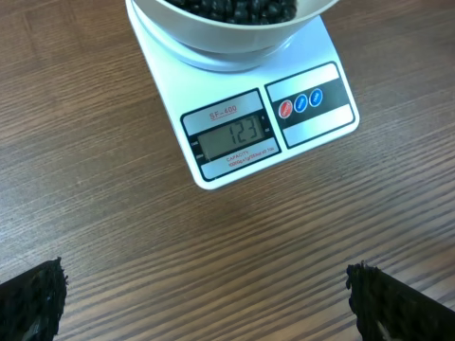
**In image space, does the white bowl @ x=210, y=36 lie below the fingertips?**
no

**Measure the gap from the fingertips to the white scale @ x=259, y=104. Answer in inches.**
7.0

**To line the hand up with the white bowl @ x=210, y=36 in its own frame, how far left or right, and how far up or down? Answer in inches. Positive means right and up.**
-0.1, 2.5

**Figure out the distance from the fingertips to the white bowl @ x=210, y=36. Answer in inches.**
5.4

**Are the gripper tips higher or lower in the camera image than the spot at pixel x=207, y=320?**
higher

